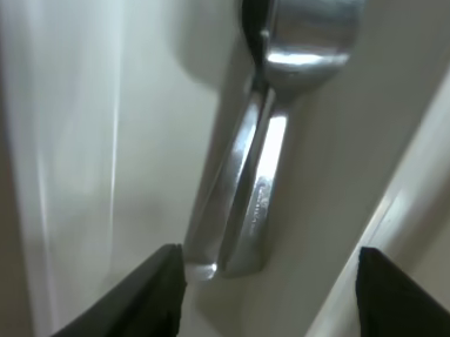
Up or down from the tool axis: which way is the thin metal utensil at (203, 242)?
Down.
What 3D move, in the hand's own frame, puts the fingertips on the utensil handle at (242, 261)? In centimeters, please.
Left 1.3 cm, down 7.3 cm and forward 7.6 cm.
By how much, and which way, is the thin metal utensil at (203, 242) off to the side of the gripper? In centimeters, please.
Left 3.1 cm.
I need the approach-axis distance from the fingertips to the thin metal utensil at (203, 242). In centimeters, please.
7.2 cm.
